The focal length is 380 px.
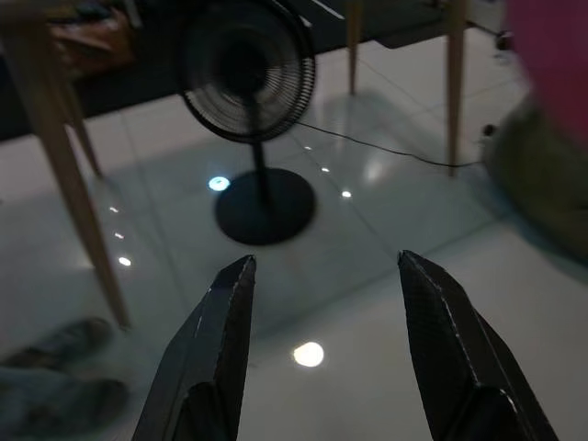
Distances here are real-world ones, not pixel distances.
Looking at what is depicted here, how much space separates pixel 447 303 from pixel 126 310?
3.251ft

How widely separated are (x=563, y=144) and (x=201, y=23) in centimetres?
83.2

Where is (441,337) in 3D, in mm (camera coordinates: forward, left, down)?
(79, -29, 24)

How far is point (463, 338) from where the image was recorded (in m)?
0.074

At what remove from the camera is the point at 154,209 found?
1.151m

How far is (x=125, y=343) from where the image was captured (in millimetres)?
890

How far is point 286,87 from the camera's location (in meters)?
0.856

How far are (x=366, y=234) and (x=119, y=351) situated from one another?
665 millimetres

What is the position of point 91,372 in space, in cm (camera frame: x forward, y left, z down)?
(85.3, 46.1, 34.1)

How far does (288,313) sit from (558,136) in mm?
746

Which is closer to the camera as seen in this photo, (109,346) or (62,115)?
(62,115)

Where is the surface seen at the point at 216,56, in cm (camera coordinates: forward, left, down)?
(80.5, 17.2, -34.3)

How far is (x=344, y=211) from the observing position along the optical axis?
3.593 ft

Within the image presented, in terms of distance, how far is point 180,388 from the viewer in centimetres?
6.6

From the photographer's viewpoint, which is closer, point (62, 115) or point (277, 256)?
point (62, 115)

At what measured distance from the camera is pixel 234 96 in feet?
2.762

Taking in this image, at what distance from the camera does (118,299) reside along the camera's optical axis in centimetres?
86.5

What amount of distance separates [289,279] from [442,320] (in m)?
0.887

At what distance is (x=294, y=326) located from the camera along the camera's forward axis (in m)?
0.878

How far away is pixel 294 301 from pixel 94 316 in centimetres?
49.7

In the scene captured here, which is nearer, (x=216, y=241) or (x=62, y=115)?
(x=62, y=115)
